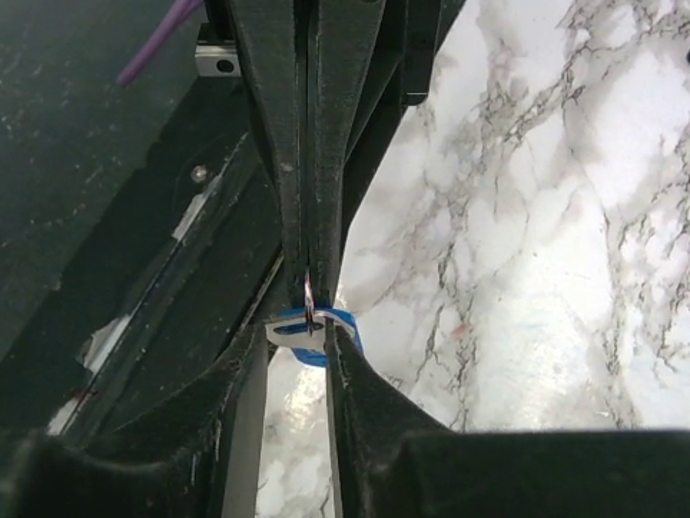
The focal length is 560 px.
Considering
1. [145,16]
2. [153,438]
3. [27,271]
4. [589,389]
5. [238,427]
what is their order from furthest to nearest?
[145,16] → [27,271] → [589,389] → [238,427] → [153,438]

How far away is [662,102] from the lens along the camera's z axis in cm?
37.6

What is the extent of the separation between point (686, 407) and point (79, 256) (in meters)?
0.37

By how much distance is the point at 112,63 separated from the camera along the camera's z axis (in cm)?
43.8

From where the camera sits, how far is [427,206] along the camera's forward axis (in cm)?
35.8

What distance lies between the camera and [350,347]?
0.424 ft

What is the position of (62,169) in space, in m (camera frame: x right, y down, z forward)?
(-0.205, -0.065, 0.396)

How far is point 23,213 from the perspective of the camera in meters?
0.38

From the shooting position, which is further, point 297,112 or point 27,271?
point 27,271

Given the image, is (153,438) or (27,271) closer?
(153,438)

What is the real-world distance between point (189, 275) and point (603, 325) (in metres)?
0.24

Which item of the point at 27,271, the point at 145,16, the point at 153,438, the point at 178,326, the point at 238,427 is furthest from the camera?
the point at 145,16

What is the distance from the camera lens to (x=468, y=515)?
3.1 centimetres

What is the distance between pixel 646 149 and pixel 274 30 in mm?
310

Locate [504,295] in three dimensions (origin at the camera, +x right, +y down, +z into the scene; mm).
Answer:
(91, 21, 328)

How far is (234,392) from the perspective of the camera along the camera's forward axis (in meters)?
0.10

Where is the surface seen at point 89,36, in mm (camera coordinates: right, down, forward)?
(-211, -184, 454)

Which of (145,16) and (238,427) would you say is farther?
(145,16)

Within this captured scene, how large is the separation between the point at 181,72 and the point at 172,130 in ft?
0.18

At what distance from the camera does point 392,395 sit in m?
0.10

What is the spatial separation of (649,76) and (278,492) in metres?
0.36

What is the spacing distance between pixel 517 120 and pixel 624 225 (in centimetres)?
9.7

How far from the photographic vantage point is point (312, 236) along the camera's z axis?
144 mm
